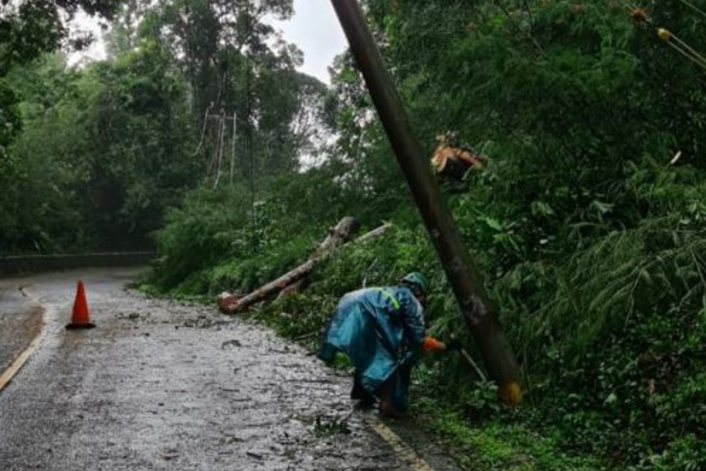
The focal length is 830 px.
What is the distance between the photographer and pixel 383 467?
20.8 feet

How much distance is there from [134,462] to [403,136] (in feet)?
12.8

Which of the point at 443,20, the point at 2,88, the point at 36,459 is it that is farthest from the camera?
the point at 2,88

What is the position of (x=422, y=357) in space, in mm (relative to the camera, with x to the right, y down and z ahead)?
(866, 1510, 10312)

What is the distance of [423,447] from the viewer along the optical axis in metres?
6.93

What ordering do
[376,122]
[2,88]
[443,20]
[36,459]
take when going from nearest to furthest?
1. [36,459]
2. [443,20]
3. [376,122]
4. [2,88]

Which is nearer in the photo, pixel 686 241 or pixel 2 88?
pixel 686 241

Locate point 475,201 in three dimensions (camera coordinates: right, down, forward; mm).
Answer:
(1638, -454, 11133)

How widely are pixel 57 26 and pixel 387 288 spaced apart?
1349cm

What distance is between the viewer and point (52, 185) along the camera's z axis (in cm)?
4584

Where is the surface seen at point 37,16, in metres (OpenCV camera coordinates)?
(-6.72, -4.68, 17.70)

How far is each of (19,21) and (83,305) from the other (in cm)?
669

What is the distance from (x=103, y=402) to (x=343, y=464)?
3.43m

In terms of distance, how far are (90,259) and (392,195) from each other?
36225 mm

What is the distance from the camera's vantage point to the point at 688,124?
9.91m

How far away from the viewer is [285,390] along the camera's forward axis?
31.3 feet

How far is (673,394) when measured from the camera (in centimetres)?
655

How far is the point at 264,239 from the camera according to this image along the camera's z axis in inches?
984

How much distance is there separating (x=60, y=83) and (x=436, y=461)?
138 ft

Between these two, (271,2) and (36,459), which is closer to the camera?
(36,459)

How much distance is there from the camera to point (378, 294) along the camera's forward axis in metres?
8.34

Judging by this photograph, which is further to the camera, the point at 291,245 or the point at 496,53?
the point at 291,245

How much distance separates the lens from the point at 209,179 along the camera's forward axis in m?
38.4
